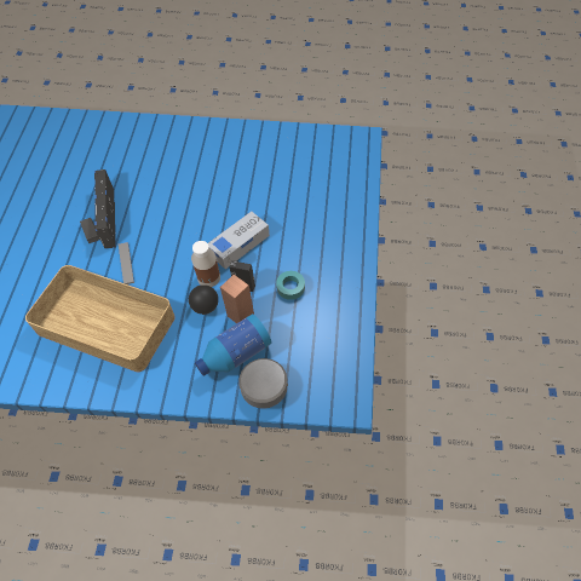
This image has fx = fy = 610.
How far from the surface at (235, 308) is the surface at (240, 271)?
About 8.1 cm.

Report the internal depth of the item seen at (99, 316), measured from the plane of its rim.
About 5.0 cm.

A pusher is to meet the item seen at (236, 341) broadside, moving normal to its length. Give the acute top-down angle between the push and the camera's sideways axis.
About 58 deg.

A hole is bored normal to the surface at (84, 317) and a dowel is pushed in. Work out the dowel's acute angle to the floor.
About 90 deg.

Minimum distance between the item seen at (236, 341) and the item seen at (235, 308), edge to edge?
About 0.9 cm.

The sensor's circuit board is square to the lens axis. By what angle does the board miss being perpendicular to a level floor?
About 58 deg.

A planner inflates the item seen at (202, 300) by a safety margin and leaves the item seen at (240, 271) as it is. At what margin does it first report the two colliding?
About 3.9 cm.

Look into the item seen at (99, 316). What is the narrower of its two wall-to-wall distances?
About 13.2 cm.

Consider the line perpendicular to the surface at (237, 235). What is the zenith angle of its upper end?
About 0 deg.

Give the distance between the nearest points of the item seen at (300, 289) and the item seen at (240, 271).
About 4.3 cm.

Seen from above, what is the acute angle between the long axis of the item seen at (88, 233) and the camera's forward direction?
About 21 deg.

